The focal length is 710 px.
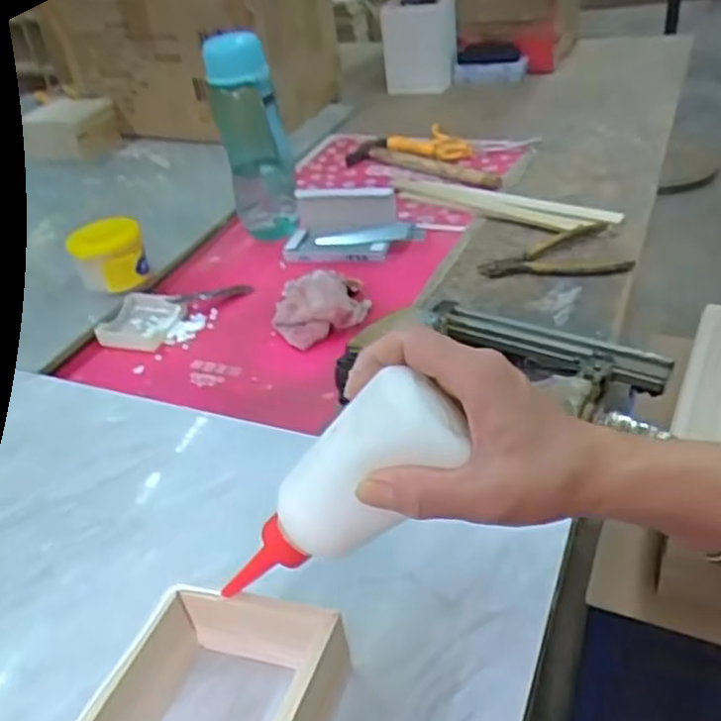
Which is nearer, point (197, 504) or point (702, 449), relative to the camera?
point (702, 449)

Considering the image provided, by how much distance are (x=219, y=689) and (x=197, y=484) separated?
16.8 cm

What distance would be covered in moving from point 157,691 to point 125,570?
0.104m

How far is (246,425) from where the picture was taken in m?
0.586

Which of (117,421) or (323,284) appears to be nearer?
(117,421)

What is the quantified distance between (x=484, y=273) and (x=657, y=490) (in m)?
0.457

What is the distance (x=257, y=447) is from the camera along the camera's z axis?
56.2 cm

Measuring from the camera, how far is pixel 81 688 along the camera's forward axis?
41.1 cm

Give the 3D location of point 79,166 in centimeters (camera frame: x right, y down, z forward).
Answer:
(-45.1, -31.1, 113.2)

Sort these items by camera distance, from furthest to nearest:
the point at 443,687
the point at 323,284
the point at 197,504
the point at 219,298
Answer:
1. the point at 219,298
2. the point at 323,284
3. the point at 197,504
4. the point at 443,687

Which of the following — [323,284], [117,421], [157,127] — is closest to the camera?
[117,421]

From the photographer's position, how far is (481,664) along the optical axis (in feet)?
1.313

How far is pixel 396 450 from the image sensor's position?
32.3 cm

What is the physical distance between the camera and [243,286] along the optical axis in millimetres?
807

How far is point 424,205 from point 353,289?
0.751 ft

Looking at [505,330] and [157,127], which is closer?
[505,330]

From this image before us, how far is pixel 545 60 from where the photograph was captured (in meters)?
1.388

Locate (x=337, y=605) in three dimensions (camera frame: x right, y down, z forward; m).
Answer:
(-0.015, 0.153, 0.441)

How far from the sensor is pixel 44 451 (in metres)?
0.587

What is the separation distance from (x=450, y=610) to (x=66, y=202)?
0.901m

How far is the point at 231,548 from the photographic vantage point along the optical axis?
484mm

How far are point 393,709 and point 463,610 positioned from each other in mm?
73

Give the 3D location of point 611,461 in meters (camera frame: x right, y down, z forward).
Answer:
(0.116, 0.047, 0.327)
